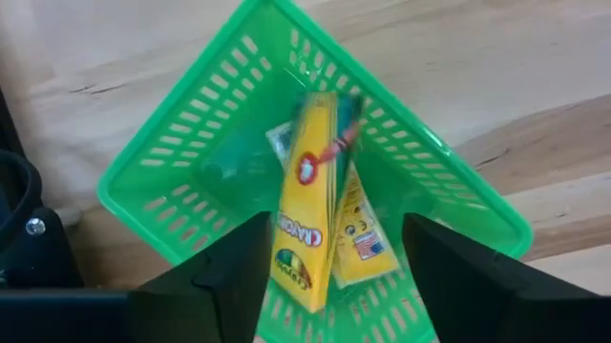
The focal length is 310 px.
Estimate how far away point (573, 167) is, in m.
0.18
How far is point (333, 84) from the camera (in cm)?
14.2
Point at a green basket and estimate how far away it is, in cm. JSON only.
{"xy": [192, 179], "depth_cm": 18.0}
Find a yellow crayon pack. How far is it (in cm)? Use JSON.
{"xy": [315, 176], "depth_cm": 13.2}
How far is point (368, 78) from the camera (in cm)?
12.0
